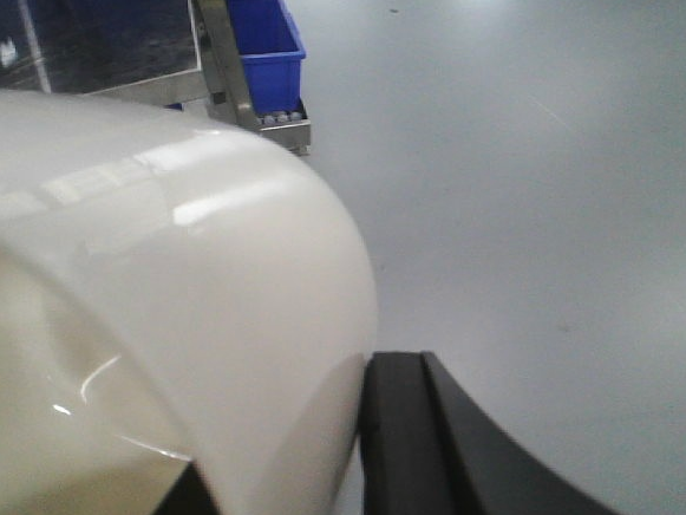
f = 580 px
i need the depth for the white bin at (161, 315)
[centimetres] Looks like 7.9 centimetres.
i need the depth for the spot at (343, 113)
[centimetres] Looks like 189.7 centimetres.
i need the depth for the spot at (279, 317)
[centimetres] Looks like 10.0 centimetres.
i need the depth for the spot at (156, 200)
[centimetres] Looks like 8.9 centimetres.
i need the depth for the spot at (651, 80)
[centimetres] Looks like 196.6 centimetres.
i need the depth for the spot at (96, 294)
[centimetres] Looks like 7.3 centimetres.
